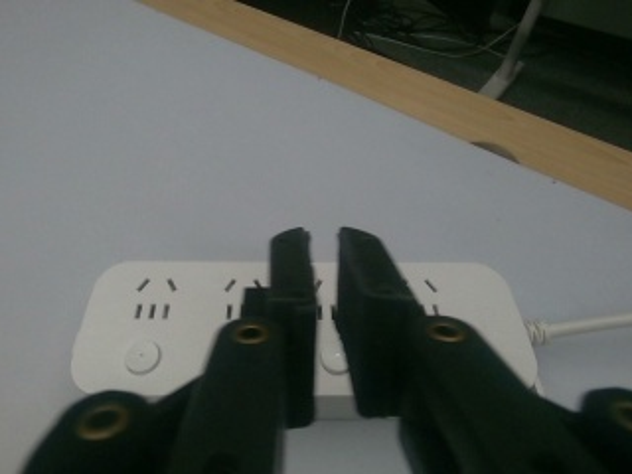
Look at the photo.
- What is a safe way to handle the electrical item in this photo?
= Hold it by its plastic casing, keep the sockets clear of metal and water, and don't tug on the cord.
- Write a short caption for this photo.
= Gripper above a white power strip
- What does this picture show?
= A dark two-fingered gripper is held over a white power strip lying on a pale surface with a wood-coloured edge.
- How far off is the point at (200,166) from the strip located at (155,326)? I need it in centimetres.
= 13.8
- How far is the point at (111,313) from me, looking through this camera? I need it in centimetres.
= 18.7
